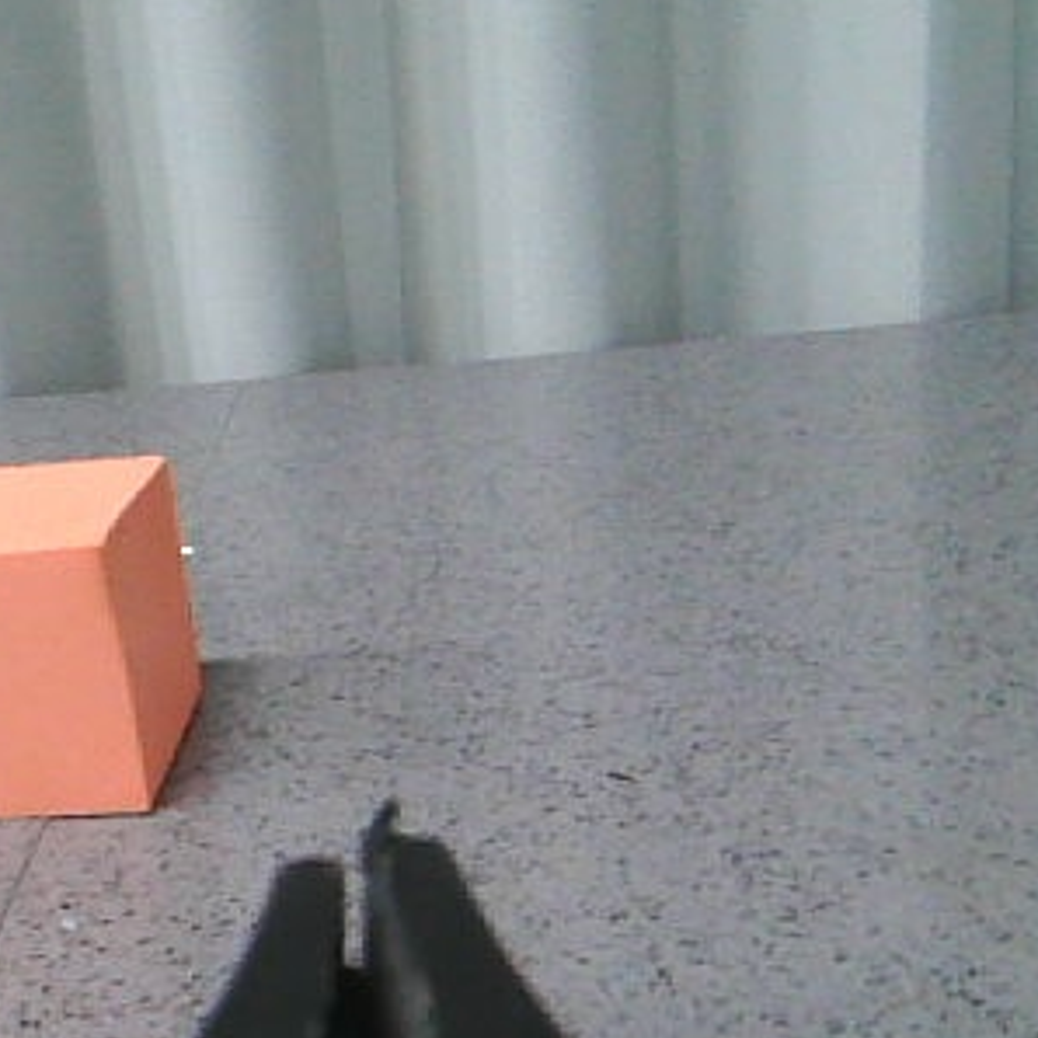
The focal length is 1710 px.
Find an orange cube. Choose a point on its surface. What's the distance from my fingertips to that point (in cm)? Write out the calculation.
Where the fingertips would meet: at (377, 977), depth ≈ 11.7 cm
Orange cube: at (15, 597), depth ≈ 35.5 cm
Ahead = object depth - fingertip depth = 35.5 - 11.7 = 23.8 cm
Right of the fingertips ≈ -6.9 cm
Down from the fingertips ≈ -1.3 cm
Straight-line distance = √(ahead² + right² + down²) = √(23.8² + (-6.9)² + (-1.3)²) = 24.8 cm
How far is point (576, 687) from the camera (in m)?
0.404
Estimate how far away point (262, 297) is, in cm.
70.4
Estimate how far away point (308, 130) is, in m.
0.688
